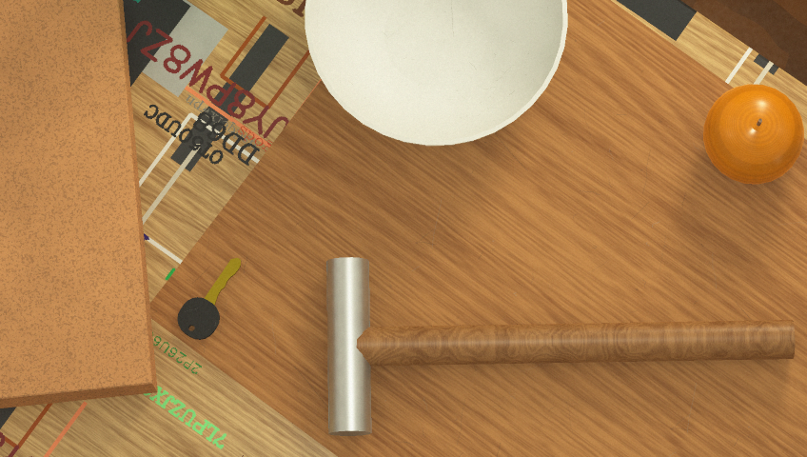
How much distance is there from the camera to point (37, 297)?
195.9 cm

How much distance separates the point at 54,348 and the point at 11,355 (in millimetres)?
27

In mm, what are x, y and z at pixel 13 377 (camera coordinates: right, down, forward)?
(-242, 92, 1950)

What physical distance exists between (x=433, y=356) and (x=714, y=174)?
218 millimetres

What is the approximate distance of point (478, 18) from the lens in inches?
79.98

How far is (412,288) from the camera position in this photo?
6.572 ft

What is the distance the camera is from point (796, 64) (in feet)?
8.802

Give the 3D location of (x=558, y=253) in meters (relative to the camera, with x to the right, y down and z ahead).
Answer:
(0.099, 0.016, 2.007)

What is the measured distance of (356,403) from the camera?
196.4 cm

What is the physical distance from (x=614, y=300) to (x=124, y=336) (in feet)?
1.025

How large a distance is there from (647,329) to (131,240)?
0.328 metres

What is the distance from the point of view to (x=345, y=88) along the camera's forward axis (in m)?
1.999

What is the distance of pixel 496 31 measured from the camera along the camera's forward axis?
2.029 metres

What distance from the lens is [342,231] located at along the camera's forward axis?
2.010m
